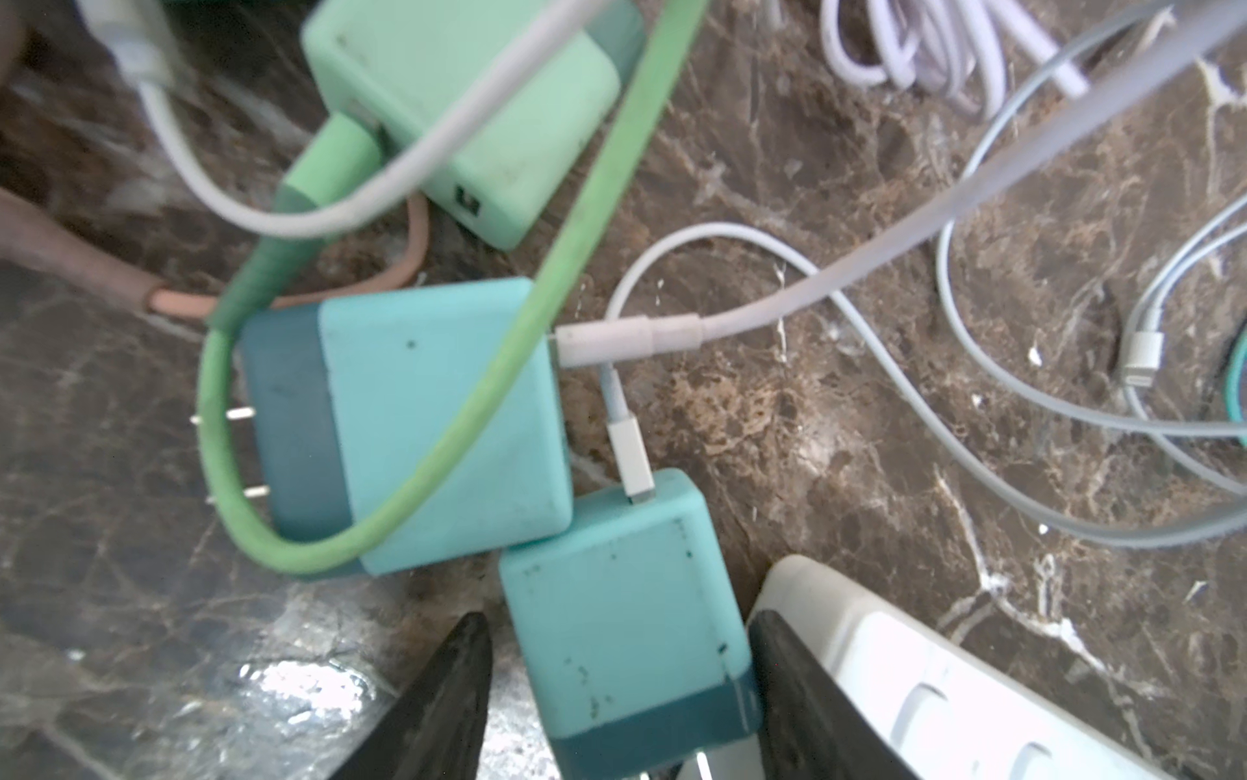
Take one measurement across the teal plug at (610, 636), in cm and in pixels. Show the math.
Physical span ≈ 3.9 cm
Edge pixels: (525, 663), (735, 597)
Span in the image = √((735 - 525)² + (663 - 597)²) = 220 px
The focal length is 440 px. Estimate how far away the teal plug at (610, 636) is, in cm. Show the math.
Depth = focal length × physical span / span in the image = 440 × 3.9 / 220 = 7.8 cm
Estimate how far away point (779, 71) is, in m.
0.12
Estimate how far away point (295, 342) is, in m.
0.06
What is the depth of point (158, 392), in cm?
8.0
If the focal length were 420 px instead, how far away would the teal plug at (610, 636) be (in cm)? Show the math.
Depth = focal length × physical span / span in the image = 420 × 3.9 / 220 = 7.4 cm
